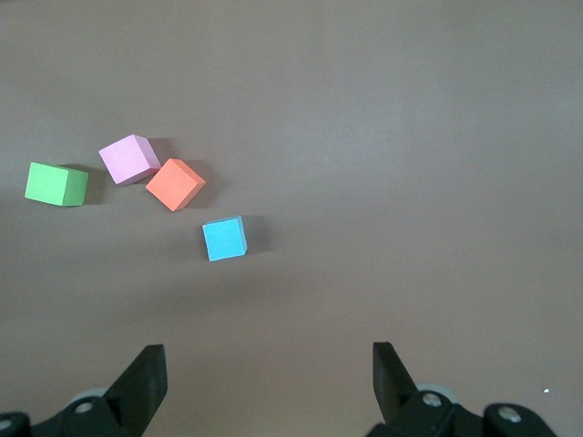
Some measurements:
If the column index for the purple block at (130, 159) were accidentally copied from the light blue block at (225, 240), would it be too small or too large, with columns numbered left to right? -> too large
To pass between the green block at (57, 186) and the light blue block at (225, 240) without going around either, which side of the light blue block at (225, 240) should the fingers skim past, left or right? -> left
Sliding the green block at (57, 186) straight sideways in the image until it meets the orange block at (175, 184), which direction would it travel: left or right? -> right
Does hugging the right side of the frame give less or more clearance from the purple block at (130, 159) than hugging the left side? -> more
